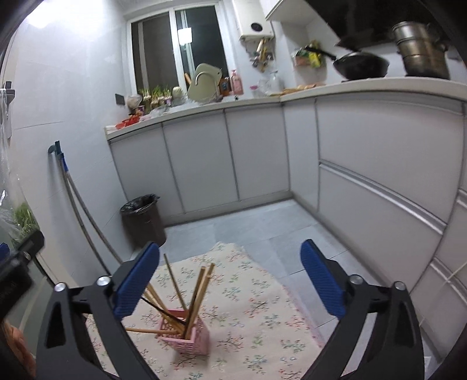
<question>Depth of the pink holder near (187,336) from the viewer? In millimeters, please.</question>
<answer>Roughly 261 mm from the viewpoint.</answer>
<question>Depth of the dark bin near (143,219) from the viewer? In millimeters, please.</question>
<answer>Roughly 969 mm from the viewpoint.</answer>
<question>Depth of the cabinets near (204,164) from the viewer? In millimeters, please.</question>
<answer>Roughly 1167 mm from the viewpoint.</answer>
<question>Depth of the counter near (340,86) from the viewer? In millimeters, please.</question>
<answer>Roughly 511 mm from the viewpoint.</answer>
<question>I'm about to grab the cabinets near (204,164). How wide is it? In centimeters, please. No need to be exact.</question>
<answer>About 40 cm across.</answer>
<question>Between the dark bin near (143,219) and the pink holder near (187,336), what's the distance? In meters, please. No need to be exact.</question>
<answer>0.84 m or so.</answer>
